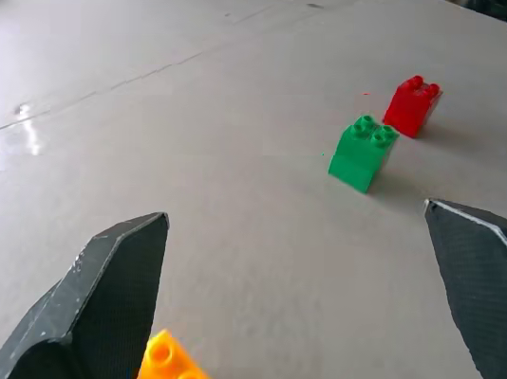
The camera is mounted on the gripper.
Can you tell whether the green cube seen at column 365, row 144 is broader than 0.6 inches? yep
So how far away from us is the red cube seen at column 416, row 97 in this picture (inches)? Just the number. 11.8
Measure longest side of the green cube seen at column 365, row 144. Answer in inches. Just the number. 1.8
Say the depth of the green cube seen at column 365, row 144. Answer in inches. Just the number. 9.6
